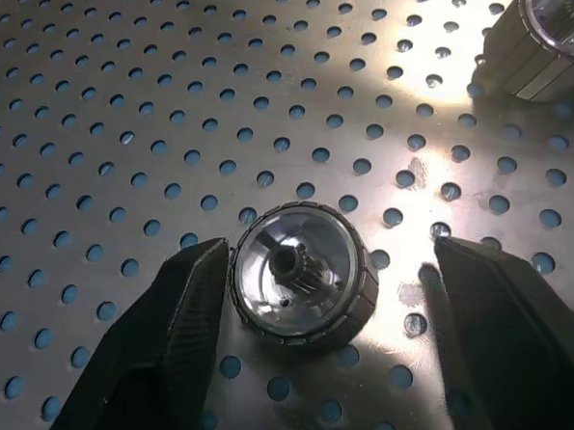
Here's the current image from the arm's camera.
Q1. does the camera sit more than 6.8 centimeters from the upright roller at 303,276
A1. yes

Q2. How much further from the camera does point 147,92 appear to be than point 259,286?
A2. 6.2 centimeters

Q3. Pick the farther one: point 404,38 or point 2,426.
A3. point 404,38

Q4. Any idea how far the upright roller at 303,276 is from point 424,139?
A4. 7.0 centimeters

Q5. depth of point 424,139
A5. 12.9 centimeters

